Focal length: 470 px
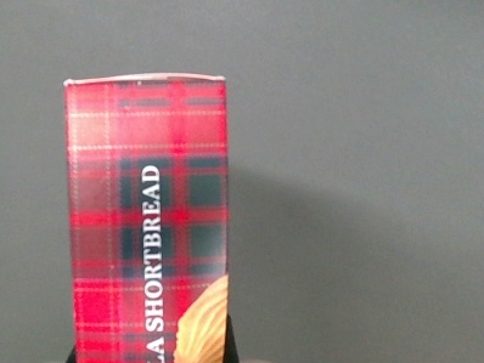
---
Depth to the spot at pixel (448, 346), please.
About 56.2 centimeters from the camera.
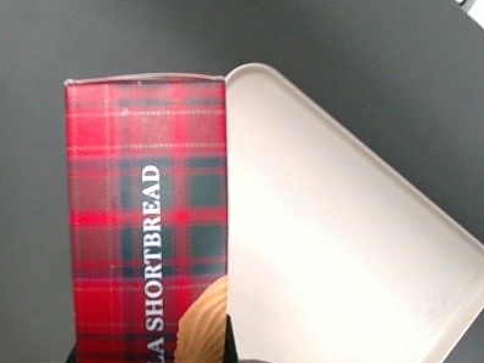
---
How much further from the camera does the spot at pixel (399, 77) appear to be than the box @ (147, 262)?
About 38.8 centimeters.
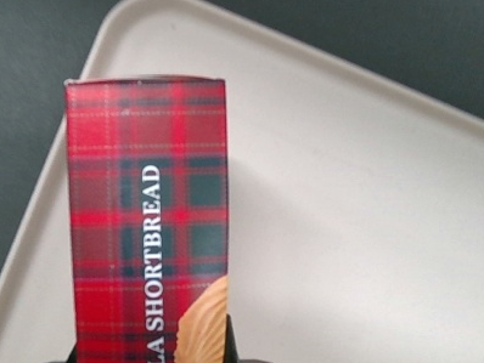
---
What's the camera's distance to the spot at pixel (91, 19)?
24.9 centimeters.
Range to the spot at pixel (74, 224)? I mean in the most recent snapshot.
Its depth is about 11.4 centimeters.
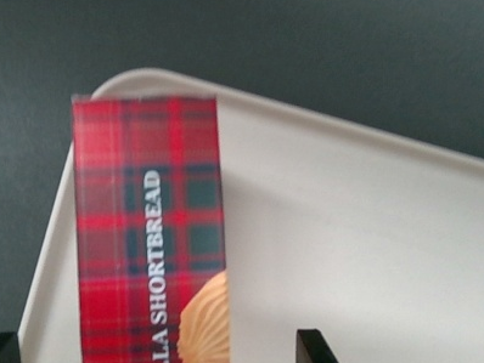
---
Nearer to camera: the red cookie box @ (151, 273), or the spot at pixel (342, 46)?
The red cookie box @ (151, 273), by the look of it.
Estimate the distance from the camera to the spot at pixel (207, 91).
I'd estimate 23.8 centimeters.
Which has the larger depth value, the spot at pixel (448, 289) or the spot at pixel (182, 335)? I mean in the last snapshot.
I think the spot at pixel (448, 289).
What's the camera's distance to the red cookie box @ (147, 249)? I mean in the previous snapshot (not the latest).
Estimated at 11.7 centimeters.
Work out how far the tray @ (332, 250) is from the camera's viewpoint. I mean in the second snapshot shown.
I'd say 50.5 centimeters.
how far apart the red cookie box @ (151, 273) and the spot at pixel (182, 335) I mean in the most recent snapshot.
I get 1.9 centimeters.
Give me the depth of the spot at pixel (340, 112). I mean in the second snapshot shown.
Maybe 49.2 centimeters.
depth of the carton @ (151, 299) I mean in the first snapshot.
The camera is 11.9 centimeters from the carton @ (151, 299).
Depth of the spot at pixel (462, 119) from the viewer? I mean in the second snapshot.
Close to 52.9 centimeters.
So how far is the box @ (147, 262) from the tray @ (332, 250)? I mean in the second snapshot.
~41.0 centimeters
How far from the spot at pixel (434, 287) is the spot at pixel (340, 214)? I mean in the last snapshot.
Looks like 6.3 centimeters.
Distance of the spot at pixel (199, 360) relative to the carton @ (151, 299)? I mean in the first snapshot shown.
Close to 2.0 centimeters.
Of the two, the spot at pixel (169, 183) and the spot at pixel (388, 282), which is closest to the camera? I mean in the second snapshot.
Looks like the spot at pixel (169, 183).
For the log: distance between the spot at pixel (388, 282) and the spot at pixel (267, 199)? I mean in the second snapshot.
The distance is about 16.7 centimeters.
